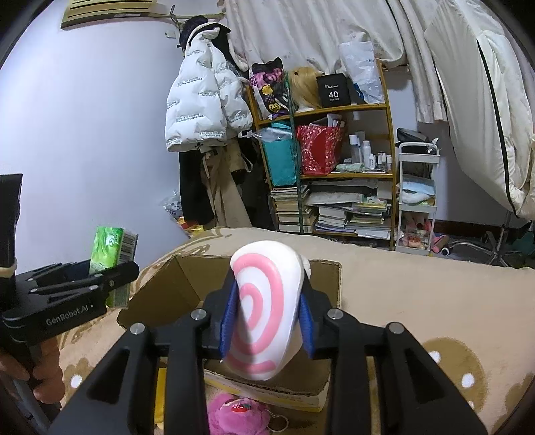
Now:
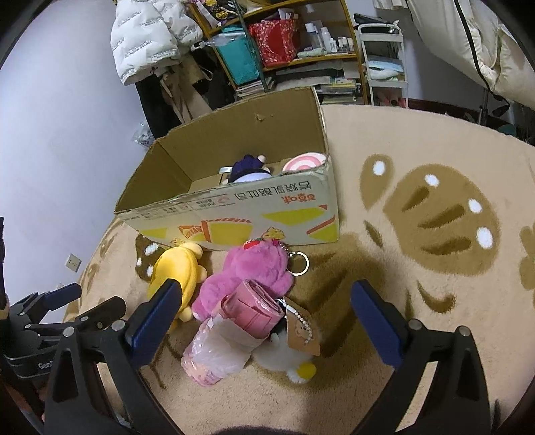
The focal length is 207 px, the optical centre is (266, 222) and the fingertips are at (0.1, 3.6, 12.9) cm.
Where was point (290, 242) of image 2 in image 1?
[275, 405]
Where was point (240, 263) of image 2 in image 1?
[224, 418]
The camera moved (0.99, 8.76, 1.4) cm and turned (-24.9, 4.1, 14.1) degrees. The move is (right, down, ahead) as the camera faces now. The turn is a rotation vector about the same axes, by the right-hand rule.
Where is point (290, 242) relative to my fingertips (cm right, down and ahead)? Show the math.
In image 1: (275, 405)
Lens distortion: too large to triangulate
Depth ≈ 21.6 cm
Right of the camera = (x − centre x) × depth ÷ focal length = (290 − 266) × 21.6 ÷ 207 = 2.5 cm
Down from the camera = (y − centre y) × depth ÷ focal length = (242 − 222) × 21.6 ÷ 207 = 2.1 cm
Offset = (right, down, depth) − fingertips = (2.5, 2.1, 21.6) − (0.1, 3.6, 12.9) = (2.4, -1.5, 8.7) cm
Would closing now pinch that exact spot? no
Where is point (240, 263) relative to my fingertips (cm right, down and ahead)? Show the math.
In image 1: (224, 418)
Lens distortion: too large to triangulate
Depth ≈ 18.3 cm
Right of the camera = (x − centre x) × depth ÷ focal length = (240 − 266) × 18.3 ÷ 207 = -2.3 cm
Down from the camera = (y − centre y) × depth ÷ focal length = (263 − 222) × 18.3 ÷ 207 = 3.6 cm
Offset = (right, down, depth) − fingertips = (-2.3, 3.6, 18.3) − (0.1, 3.6, 12.9) = (-2.4, 0.0, 5.4) cm
Would closing now pinch that exact spot? no
